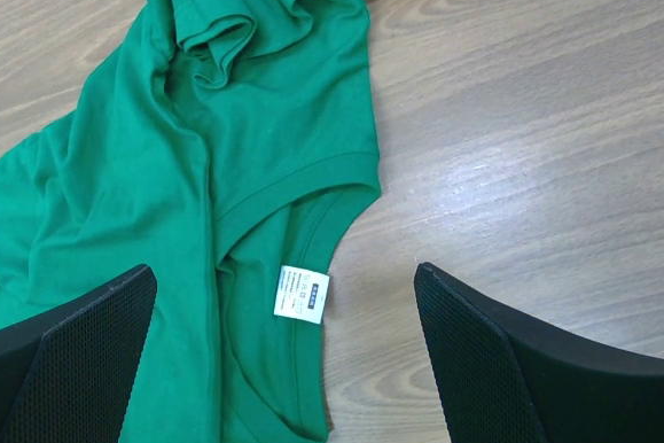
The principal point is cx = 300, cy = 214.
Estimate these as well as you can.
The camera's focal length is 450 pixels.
1. Could you work out the 3D offset from the gripper's fingertips to the white label? Three numbers please, in centimetres, along the camera axes: x right, y up, z backward.
0.8, -2.4, -12.5
